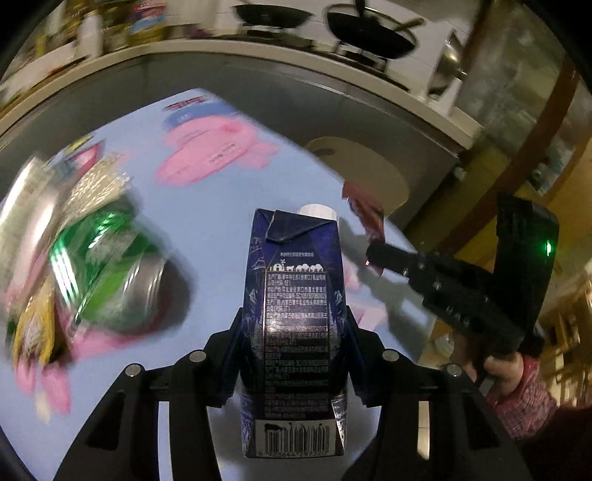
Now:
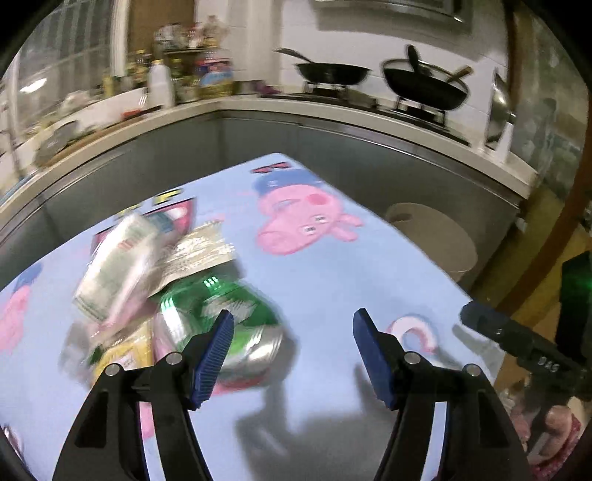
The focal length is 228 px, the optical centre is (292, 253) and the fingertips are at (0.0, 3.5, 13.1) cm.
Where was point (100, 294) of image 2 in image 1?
[5, 252]
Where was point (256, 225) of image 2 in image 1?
[160, 159]
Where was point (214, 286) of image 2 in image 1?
[98, 223]
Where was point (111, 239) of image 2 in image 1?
[13, 193]
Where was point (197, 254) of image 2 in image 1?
[89, 195]
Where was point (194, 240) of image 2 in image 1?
[88, 182]
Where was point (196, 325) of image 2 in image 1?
[81, 270]
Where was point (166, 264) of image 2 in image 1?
[64, 211]
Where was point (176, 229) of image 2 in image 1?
[79, 175]
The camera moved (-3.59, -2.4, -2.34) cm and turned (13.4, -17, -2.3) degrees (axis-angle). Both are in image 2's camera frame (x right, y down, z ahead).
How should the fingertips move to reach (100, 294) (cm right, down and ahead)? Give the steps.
Match in image 1: (5, 252)
Lens distortion: too large to triangulate
Depth ≈ 15.8 cm
Right of the camera ≈ -18.5 cm
Down from the camera ≈ 3.9 cm
Offset = (right, down, depth) - fingertips = (-18.5, 3.9, 15.8) - (0.0, 3.5, 13.1) = (-18.5, 0.4, 2.7) cm
Between the fingers? no
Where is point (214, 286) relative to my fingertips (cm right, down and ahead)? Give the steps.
Match in image 1: (98, 223)
Lens distortion: too large to triangulate
Depth ≈ 19.8 cm
Right of the camera ≈ -7.2 cm
Down from the camera ≈ 2.9 cm
Offset = (right, down, depth) - fingertips = (-7.2, 2.9, 19.8) - (0.0, 3.5, 13.1) = (-7.2, -0.6, 6.7) cm
Between the fingers? no
